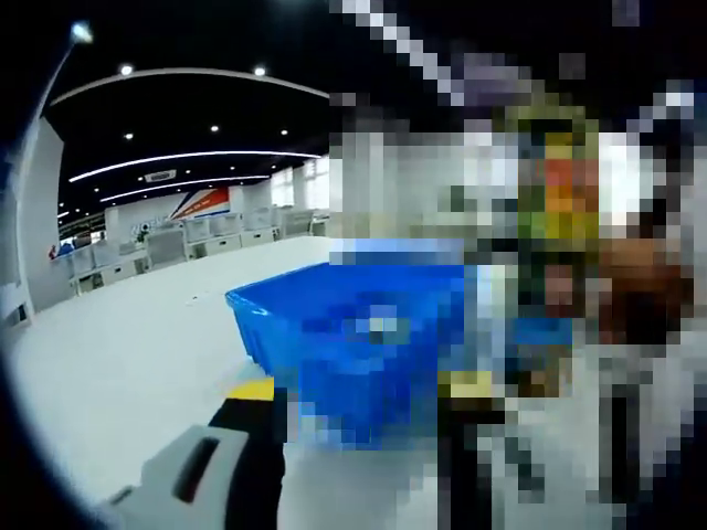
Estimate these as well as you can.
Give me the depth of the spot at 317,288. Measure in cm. 27.1 centimetres
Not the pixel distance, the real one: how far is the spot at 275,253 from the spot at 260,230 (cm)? 179.3 centimetres
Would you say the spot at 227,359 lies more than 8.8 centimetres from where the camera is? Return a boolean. true
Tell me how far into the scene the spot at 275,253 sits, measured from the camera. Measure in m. 0.789 metres
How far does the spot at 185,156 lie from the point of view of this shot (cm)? 338.2 centimetres
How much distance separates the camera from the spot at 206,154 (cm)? 368.2 centimetres
